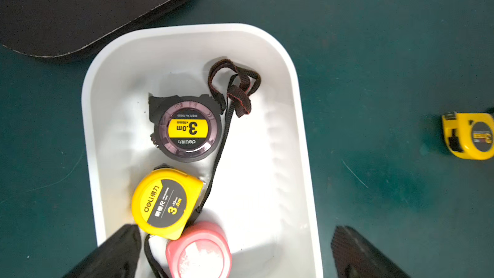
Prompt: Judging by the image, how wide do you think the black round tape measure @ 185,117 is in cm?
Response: 5.8 cm

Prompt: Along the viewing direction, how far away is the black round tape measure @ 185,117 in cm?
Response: 18.3 cm

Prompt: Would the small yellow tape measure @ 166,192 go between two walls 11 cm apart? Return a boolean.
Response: True

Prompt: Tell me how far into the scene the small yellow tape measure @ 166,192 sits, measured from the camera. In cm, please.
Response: 18.8 cm

